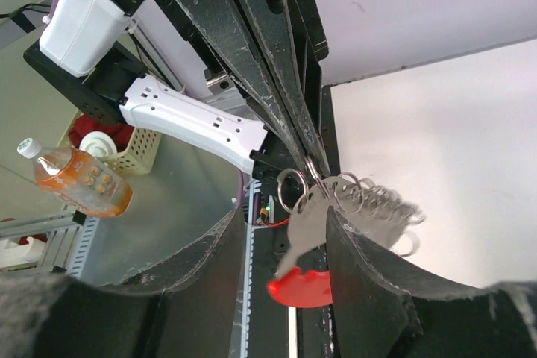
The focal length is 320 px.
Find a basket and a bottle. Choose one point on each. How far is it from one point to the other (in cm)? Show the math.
Basket: at (130, 162), depth ≈ 64.5 cm
Bottle: at (72, 175), depth ≈ 54.0 cm
Difference in the image plane ≈ 5.5 cm
Depth difference = 64.5 - 54.0 = 10.5 cm
Straight-line distance = √(difference in the image plane² + depth difference²) = √(5.5² + 10.5²) = 11.9 cm
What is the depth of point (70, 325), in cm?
3.4
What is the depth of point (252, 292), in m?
0.48
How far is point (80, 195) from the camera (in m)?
0.56
